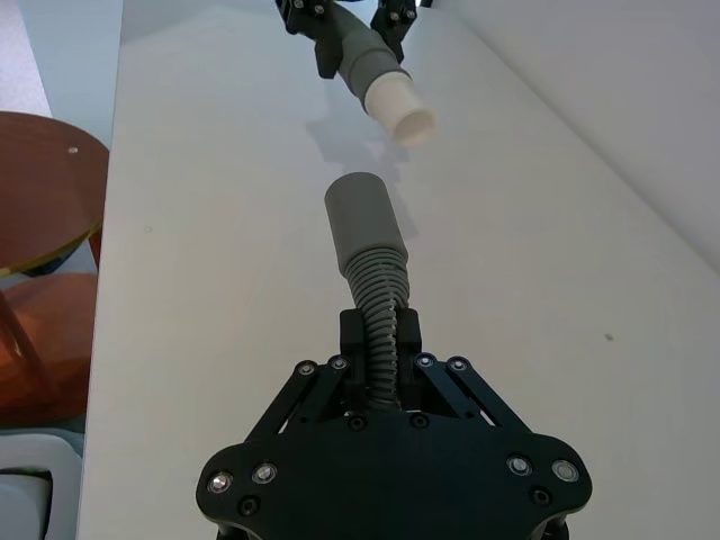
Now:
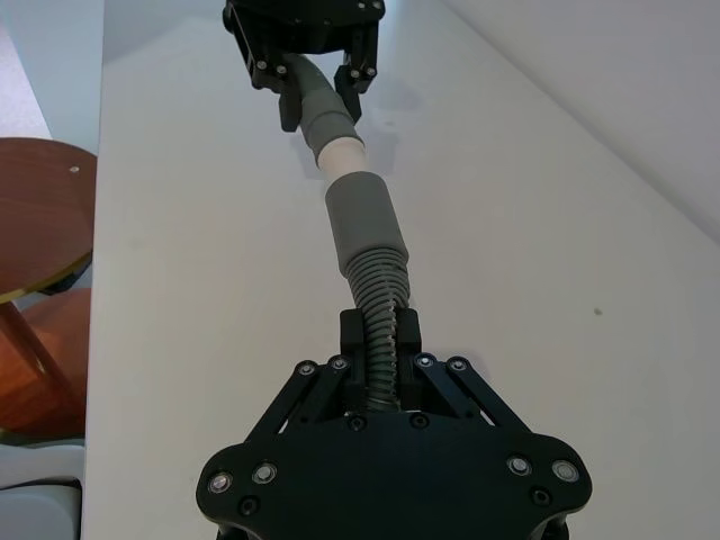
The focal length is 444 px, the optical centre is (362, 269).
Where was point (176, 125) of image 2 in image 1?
[191, 115]
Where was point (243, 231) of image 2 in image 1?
[257, 228]
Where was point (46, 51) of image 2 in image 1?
[53, 27]
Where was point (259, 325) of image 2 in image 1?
[270, 327]
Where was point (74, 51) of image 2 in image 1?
[82, 30]
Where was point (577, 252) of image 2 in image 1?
[588, 277]
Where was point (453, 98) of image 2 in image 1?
[470, 113]
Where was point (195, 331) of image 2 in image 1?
[203, 328]
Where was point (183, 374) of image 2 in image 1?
[191, 372]
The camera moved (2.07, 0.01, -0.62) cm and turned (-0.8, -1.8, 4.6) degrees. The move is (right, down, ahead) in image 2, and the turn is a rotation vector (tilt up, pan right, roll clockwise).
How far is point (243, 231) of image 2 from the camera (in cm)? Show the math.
In image 1: (257, 228)
Lens distortion: small
Corrected for the turn = (257, 228) rotated by (0.8, 1.8, -4.6) degrees = (268, 230)
Parallax in x = 268 - 243 = 25 px
Pixels from centre = 268 - 362 = -94 px
Depth = (focal length × move right - pixels from centre × move ahead) / parallax = (444 × 2.07 - (-94) × (-0.62)) / 25 = (919.08 - 58.28) / 25 = 860.8 / 25 = 34.4 cm
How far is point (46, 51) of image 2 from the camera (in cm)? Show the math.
In image 1: (53, 27)
Lens distortion: small
Corrected for the turn = (53, 27) rotated by (0.8, 1.8, -4.6) degrees = (53, 49)
Parallax in x = 53 - 46 = 7 px, too small to triangulate
Estimated depth ≈ 92.9 cm
